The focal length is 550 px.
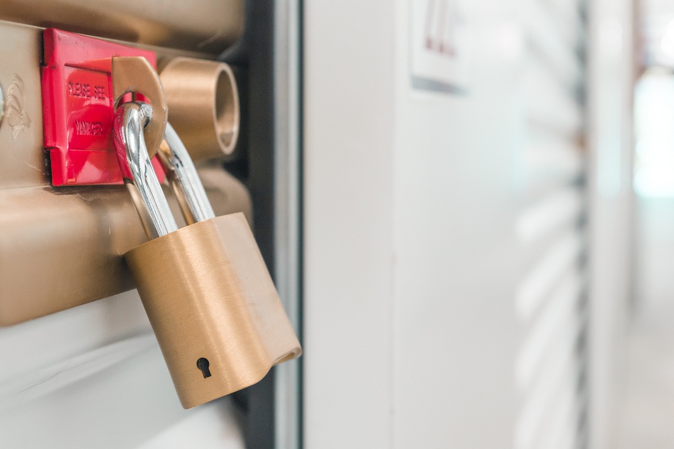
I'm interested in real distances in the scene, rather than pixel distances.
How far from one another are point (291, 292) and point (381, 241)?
8cm

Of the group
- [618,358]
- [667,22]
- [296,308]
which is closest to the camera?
[296,308]

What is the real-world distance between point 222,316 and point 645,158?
598 cm

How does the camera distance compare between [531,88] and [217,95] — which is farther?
[531,88]

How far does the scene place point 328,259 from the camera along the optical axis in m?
0.41

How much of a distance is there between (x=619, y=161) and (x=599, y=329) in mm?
683

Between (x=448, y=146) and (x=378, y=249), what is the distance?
0.55ft

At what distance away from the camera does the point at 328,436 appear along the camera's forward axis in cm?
42

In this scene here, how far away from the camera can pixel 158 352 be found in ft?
1.14

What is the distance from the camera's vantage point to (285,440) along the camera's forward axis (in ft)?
1.36

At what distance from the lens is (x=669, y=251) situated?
5289mm

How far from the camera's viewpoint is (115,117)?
0.90 feet

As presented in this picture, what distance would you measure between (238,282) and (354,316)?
0.15 meters

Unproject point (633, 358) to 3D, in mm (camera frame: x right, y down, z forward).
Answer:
(2202, 992, 4062)

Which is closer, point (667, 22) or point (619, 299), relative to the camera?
point (619, 299)

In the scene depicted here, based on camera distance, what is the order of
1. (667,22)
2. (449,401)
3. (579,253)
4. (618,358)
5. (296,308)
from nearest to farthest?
(296,308), (449,401), (579,253), (618,358), (667,22)

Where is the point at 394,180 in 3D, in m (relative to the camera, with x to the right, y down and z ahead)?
(0.04, -0.03, 0.39)

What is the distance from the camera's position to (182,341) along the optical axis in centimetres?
26

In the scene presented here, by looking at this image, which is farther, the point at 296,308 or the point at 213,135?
the point at 296,308

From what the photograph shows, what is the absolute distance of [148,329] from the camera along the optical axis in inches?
13.0

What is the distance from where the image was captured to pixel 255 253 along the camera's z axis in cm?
30

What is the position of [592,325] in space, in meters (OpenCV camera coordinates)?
(0.85, 0.34, 1.81)

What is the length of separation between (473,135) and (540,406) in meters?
0.82
